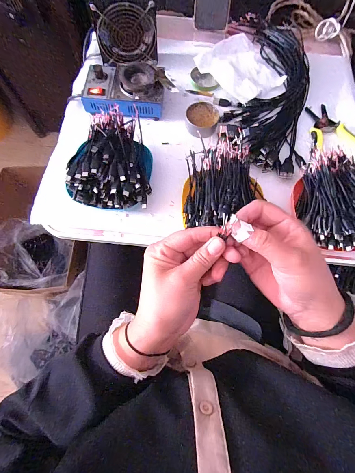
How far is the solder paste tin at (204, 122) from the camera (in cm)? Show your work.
Endpoints: (202, 101), (202, 138)
True span ≈ 7.3 cm
Span in the image = 138 - 101 = 37 px
Focal length ≈ 250 px
Distance from the camera = focal length · true span / span in the image = 250 · 7.3 / 37 = 49.3 cm
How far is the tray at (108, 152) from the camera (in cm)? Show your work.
Endpoints: (115, 107), (115, 209)
True span ≈ 17.6 cm
Span in the image = 209 - 107 = 102 px
Distance from the camera = focal length · true span / span in the image = 250 · 17.6 / 102 = 43.1 cm
